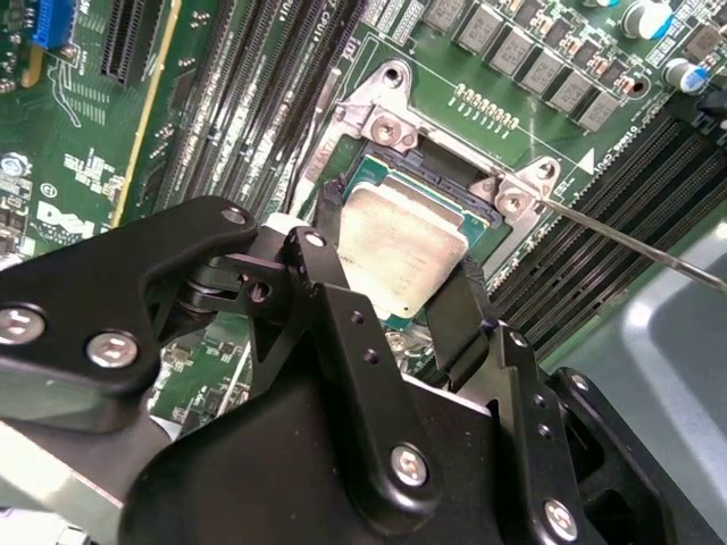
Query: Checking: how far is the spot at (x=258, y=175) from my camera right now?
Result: 14 centimeters
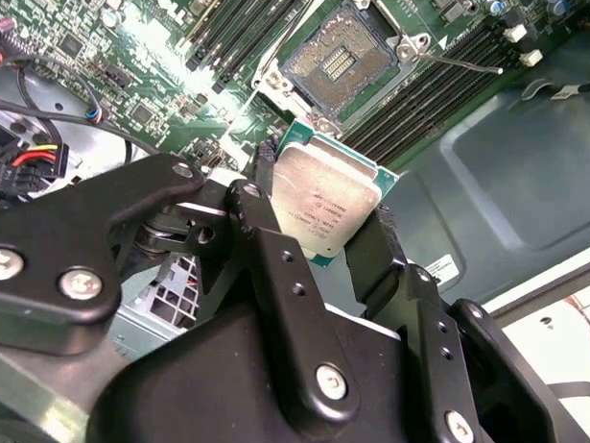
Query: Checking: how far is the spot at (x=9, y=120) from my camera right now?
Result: 27 centimeters
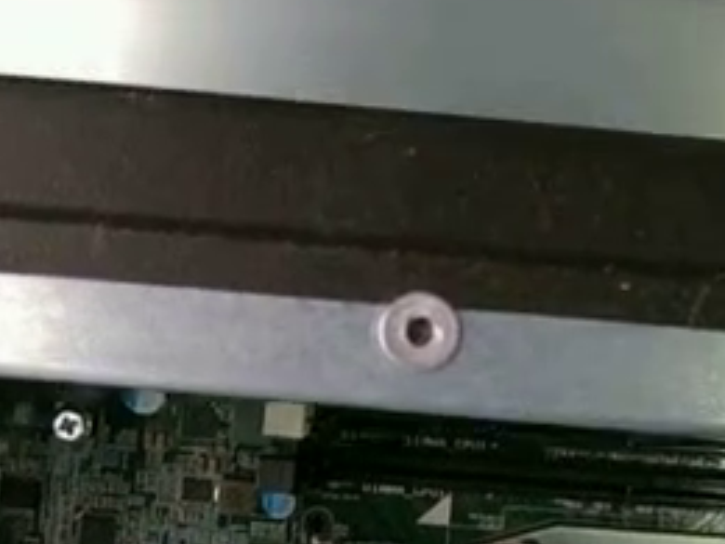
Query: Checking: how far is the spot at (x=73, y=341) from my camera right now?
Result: 7 centimeters
